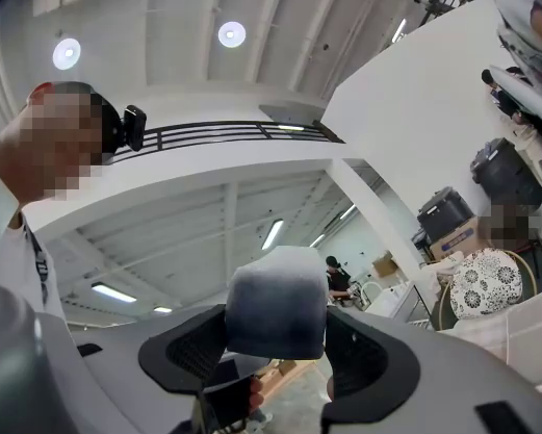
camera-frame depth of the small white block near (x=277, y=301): 0.09 meters
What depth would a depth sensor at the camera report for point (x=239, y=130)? 2.15 meters
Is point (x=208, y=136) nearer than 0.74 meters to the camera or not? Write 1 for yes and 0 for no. 0
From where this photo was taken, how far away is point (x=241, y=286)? 0.09 meters
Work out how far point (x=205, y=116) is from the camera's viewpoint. 2.43 meters
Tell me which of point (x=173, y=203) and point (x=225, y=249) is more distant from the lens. Point (x=225, y=249)
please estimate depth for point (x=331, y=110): 2.75 meters
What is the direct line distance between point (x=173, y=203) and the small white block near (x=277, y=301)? 1.87 meters
